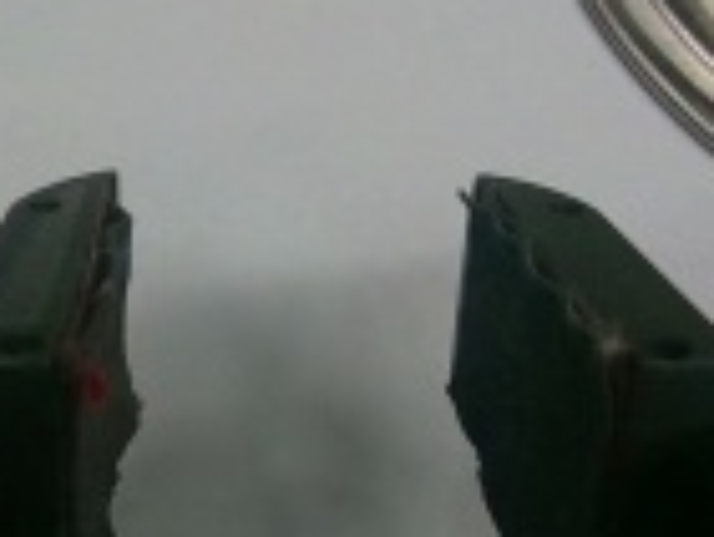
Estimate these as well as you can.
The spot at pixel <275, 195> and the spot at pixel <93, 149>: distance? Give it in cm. 2.4
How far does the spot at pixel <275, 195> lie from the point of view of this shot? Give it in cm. 14.1
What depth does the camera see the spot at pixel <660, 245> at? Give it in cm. 14.9
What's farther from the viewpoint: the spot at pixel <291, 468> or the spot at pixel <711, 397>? spot at pixel <291, 468>
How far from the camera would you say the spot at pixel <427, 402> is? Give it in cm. 12.9
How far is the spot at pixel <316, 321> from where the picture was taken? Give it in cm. 13.2
